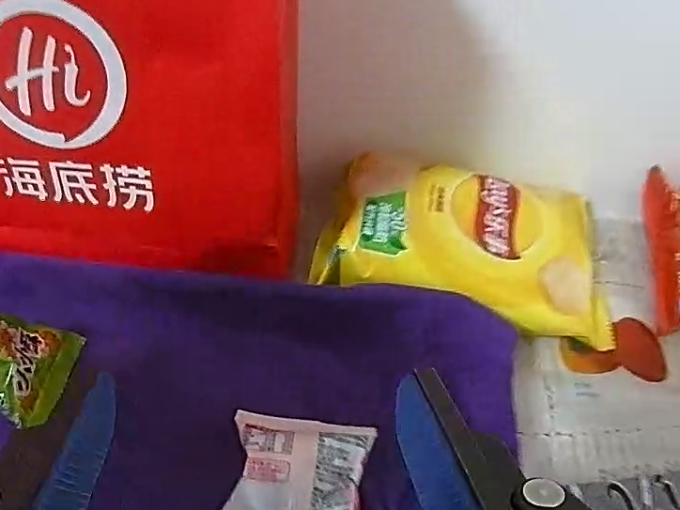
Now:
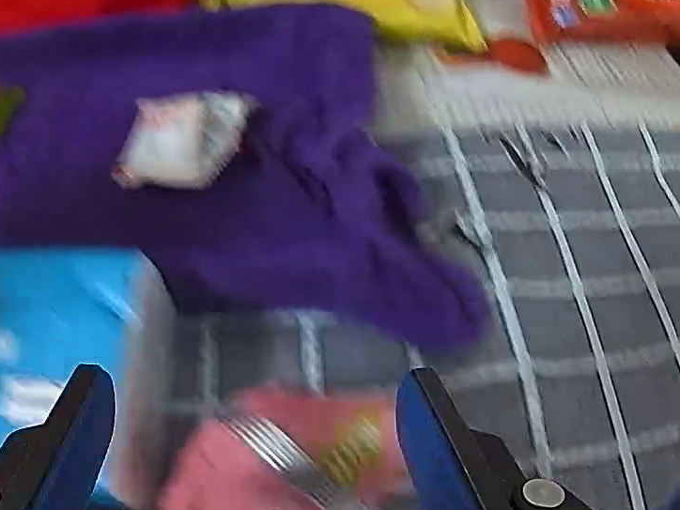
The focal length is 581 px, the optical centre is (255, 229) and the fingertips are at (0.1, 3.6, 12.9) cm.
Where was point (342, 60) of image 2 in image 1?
[482, 398]
